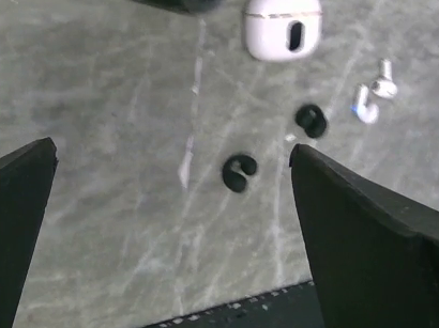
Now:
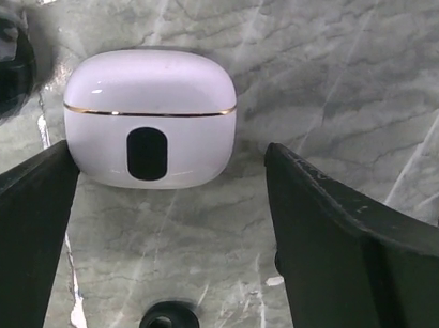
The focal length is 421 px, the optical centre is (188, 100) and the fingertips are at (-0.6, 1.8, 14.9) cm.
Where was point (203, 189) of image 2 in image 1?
[269, 75]
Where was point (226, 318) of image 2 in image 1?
[263, 166]
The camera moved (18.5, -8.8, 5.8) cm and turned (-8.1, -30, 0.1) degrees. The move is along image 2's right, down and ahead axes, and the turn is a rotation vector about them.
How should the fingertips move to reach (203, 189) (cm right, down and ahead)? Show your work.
In image 1: (269, 75)
Lens distortion: small
Without the rotation = (269, 75) rotated by (8.1, 30, -0.1) degrees = (559, -5)
Shift in x = 559 − 203 = 356 px
Pixels from centre = 559 − 188 = 371 px
Depth = (focal length × move right − pixels from centre × move ahead) ÷ shift = (421 × 18.5 − 371 × 5.8) ÷ 356 = (7788.5 − 2151.8) ÷ 356 = 5636.7 ÷ 356 = 15.8 cm
Right of the camera = (x − centre x) × depth ÷ focal length = (203 − 188) × 15.8 ÷ 421 = 0.6 cm
Down from the camera = (y − centre y) × depth ÷ focal length = (189 − 100) × 15.8 ÷ 421 = 3.3 cm
Offset = (right, down, depth) − fingertips = (0.6, 3.3, 15.8) − (-0.6, 1.8, 14.9) = (1.2, 1.5, 0.9) cm
Would closing now pinch that exact spot? maybe
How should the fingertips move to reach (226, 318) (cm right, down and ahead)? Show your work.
In image 1: (263, 166)
Lens distortion: small
Without the rotation = (263, 166) rotated by (8.1, 30, -0.1) degrees = (539, 114)
Shift in x = 539 − 226 = 313 px
Pixels from centre = 539 − 188 = 351 px
Depth = (focal length × move right − pixels from centre × move ahead) ÷ shift = (421 × 18.5 − 351 × 5.8) ÷ 313 = (7788.5 − 2035.8) ÷ 313 = 5752.7 ÷ 313 = 18.4 cm
Right of the camera = (x − centre x) × depth ÷ focal length = (226 − 188) × 18.4 ÷ 421 = 1.7 cm
Down from the camera = (y − centre y) × depth ÷ focal length = (318 − 100) × 18.4 ÷ 421 = 9.5 cm
Offset = (right, down, depth) − fingertips = (1.7, 9.5, 18.4) − (-0.6, 1.8, 14.9) = (2.3, 7.7, 3.5) cm
Would closing now pinch that exact spot? no
